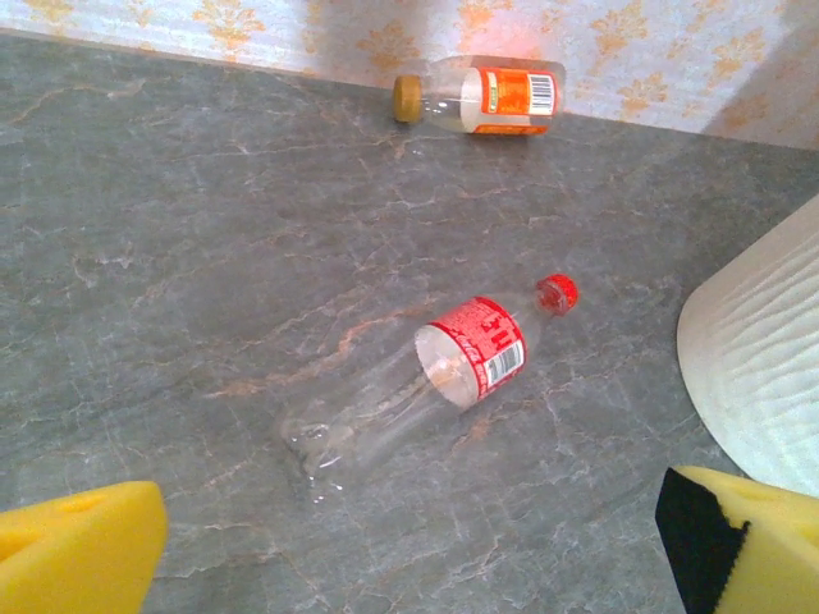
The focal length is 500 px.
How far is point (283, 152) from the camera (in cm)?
43.0
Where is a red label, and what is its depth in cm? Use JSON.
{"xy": [484, 331], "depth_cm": 32.2}
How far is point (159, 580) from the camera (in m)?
0.270
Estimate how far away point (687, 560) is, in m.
0.085
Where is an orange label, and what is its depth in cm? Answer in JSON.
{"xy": [513, 92], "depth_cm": 45.9}
